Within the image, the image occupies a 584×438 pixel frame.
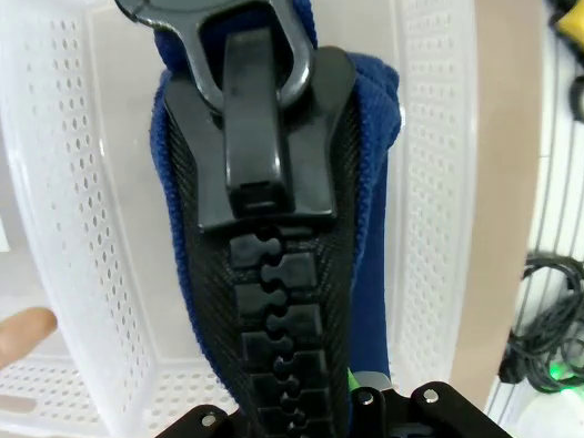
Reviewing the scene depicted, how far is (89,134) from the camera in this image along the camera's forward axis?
0.22m

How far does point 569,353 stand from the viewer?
0.44 metres

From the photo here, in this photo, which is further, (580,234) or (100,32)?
(580,234)

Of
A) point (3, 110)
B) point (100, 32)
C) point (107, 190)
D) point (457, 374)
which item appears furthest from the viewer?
point (457, 374)

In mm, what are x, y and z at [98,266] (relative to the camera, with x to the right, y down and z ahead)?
(-118, 28, 225)

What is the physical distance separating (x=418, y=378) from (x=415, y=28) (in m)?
0.21

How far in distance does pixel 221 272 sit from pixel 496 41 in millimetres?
246

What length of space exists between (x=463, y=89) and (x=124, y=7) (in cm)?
14.8

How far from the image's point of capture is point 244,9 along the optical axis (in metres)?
0.06

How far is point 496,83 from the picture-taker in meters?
0.23

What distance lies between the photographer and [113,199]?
243 millimetres

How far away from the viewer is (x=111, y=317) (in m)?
0.23

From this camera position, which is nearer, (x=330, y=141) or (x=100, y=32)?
(x=330, y=141)

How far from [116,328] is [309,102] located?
0.747ft

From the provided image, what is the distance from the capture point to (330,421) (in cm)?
6.5

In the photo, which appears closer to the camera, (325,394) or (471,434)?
(325,394)

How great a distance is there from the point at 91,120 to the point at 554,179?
455 millimetres

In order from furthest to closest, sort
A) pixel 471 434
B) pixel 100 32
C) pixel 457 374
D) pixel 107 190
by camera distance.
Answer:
pixel 457 374
pixel 107 190
pixel 100 32
pixel 471 434

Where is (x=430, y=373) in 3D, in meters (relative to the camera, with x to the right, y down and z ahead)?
(0.086, 0.094, 0.225)

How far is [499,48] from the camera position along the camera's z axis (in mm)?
220

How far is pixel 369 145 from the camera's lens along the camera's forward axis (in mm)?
76

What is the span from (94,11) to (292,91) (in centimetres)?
21.0

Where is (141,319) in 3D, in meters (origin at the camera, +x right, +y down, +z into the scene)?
(-0.109, 0.073, 0.272)
